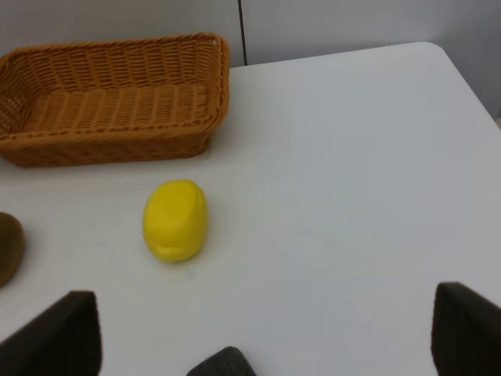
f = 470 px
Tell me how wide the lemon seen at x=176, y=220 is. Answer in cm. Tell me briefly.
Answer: The lemon seen at x=176, y=220 is roughly 6.1 cm across.
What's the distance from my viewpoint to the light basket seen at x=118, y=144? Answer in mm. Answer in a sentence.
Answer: From where the picture was taken, the light basket seen at x=118, y=144 is about 515 mm away.
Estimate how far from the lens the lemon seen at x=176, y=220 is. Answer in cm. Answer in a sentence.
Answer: The range from the camera to the lemon seen at x=176, y=220 is 41.9 cm.
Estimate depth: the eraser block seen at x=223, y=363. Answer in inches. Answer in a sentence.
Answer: The estimated depth of the eraser block seen at x=223, y=363 from the camera is 14.5 in.
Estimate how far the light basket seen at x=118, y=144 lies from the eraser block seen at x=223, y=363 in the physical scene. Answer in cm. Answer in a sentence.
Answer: The light basket seen at x=118, y=144 lies at a distance from the eraser block seen at x=223, y=363 of about 26.5 cm.
